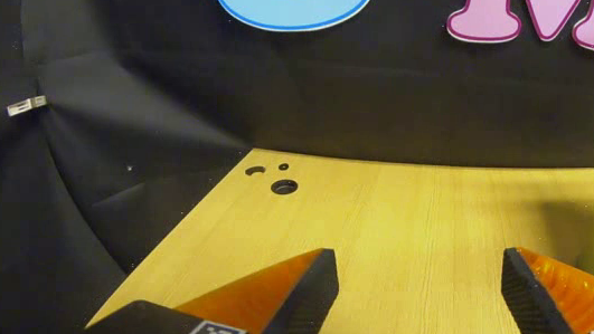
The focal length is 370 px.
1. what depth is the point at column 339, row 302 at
17.9 in
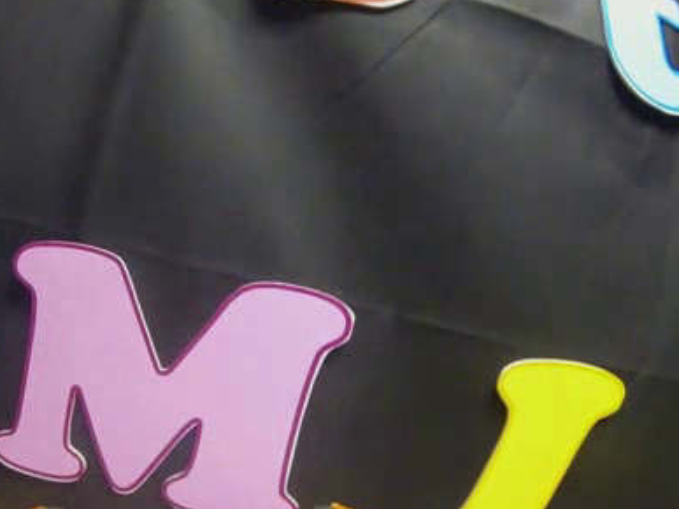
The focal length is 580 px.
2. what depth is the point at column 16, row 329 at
17.2 in
